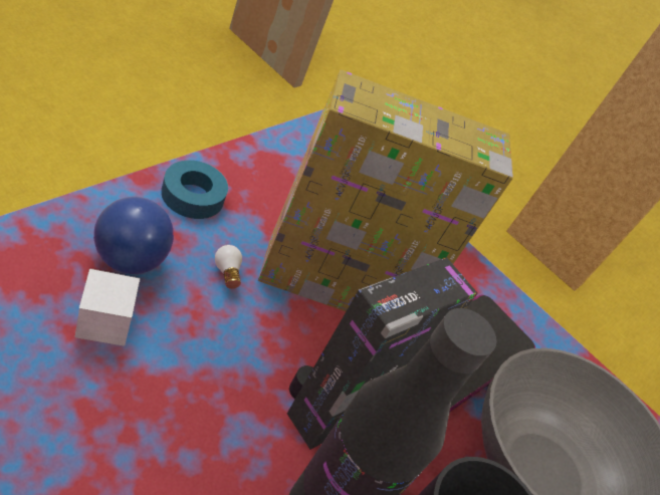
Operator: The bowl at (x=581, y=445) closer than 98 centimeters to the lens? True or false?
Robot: true
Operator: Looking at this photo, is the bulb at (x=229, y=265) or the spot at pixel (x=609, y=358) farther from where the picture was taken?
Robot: spot at pixel (x=609, y=358)
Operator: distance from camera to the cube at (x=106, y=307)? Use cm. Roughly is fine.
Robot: 54
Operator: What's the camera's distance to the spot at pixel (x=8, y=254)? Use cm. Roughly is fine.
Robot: 59
